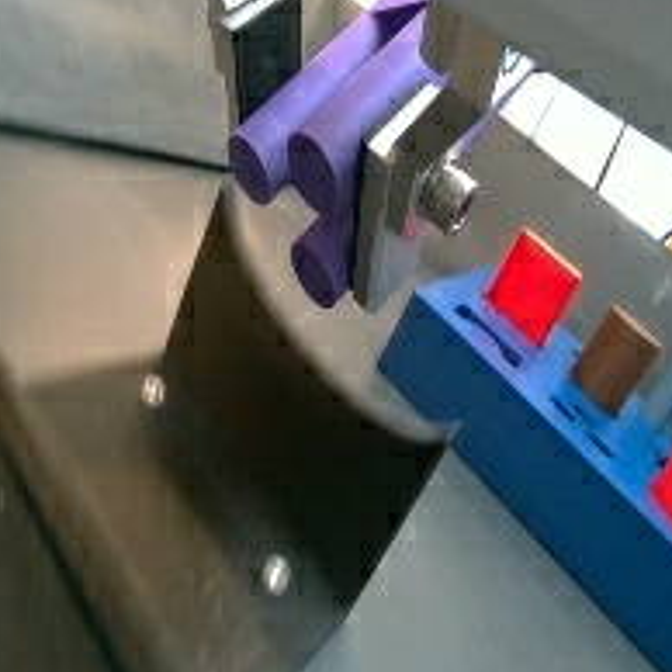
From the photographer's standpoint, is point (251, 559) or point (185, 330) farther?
point (185, 330)

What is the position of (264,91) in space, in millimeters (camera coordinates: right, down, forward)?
(-19, -48, 140)

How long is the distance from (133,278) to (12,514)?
0.457 feet

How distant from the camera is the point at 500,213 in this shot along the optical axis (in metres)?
0.595

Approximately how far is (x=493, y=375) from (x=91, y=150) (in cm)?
28.9

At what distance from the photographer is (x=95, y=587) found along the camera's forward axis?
124 millimetres

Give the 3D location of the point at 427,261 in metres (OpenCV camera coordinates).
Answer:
(0.103, -0.063, 0.620)

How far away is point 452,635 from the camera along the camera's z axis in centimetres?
24.2

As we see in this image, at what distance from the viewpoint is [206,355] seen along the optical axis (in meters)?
0.233

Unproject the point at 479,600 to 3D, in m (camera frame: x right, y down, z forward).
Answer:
(0.069, 0.097, 0.270)

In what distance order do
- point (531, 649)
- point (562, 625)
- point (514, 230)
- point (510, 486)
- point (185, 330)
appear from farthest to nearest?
point (514, 230) > point (510, 486) > point (562, 625) > point (531, 649) > point (185, 330)

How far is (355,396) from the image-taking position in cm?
20.2

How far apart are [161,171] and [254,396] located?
0.758ft

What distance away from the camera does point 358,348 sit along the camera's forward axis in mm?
385

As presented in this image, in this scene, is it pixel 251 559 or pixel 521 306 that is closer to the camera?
pixel 251 559

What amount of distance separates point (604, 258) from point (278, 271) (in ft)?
1.143

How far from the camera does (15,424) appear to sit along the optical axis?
13.7cm

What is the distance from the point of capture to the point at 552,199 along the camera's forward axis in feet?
1.893

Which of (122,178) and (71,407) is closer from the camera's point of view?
(71,407)

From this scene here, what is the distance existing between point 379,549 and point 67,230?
0.673ft

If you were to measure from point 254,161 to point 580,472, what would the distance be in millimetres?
274

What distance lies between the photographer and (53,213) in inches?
11.13

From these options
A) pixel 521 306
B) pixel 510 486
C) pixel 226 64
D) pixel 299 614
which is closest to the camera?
pixel 226 64
